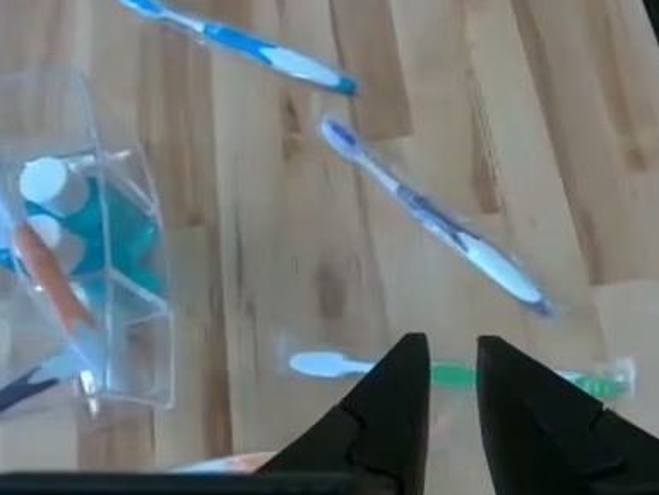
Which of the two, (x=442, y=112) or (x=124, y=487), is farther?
(x=442, y=112)

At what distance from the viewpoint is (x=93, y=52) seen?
425 millimetres

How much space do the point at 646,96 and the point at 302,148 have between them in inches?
9.30

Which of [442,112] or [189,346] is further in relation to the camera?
[442,112]

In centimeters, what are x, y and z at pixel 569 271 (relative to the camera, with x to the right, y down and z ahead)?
(14.5, 1.4, 32.1)

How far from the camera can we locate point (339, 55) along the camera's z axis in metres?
0.398

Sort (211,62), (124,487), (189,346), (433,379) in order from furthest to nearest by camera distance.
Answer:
1. (211,62)
2. (189,346)
3. (433,379)
4. (124,487)

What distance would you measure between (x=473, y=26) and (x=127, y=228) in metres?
0.270

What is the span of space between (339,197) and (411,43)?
0.423 feet

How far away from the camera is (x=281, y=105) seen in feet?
1.276

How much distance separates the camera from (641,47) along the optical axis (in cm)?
37.1

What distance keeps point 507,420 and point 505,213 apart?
278 millimetres

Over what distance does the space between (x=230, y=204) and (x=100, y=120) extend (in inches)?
4.54

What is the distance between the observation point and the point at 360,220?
351 millimetres

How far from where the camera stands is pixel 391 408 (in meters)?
0.073

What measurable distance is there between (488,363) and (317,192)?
28.1 cm

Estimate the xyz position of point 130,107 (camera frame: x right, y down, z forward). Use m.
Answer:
(-0.134, -0.096, 0.404)

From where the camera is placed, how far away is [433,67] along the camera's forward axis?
0.385 m

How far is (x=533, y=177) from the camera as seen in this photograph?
34.6 cm

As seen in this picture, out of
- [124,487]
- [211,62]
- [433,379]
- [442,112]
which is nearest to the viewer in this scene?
[124,487]

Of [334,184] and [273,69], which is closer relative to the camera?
[334,184]

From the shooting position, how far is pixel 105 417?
1.078 feet

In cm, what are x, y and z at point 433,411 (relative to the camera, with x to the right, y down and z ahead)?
(5.8, 9.2, 30.2)
